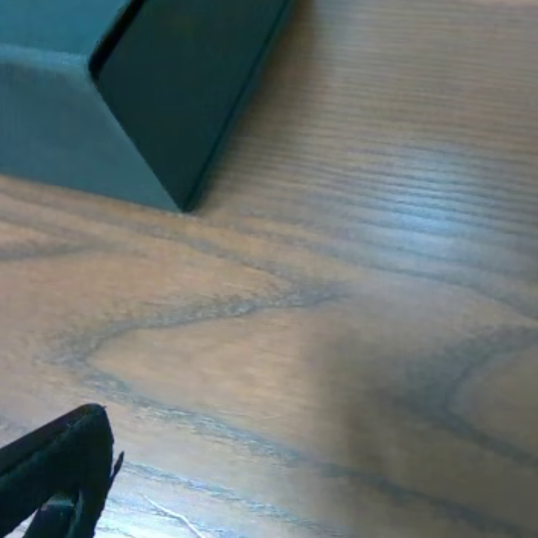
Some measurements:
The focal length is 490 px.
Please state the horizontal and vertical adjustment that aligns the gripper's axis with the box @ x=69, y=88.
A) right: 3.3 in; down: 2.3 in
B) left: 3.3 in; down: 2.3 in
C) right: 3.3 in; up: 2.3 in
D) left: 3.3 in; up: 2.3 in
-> D
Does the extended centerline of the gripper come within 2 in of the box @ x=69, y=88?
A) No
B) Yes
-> A
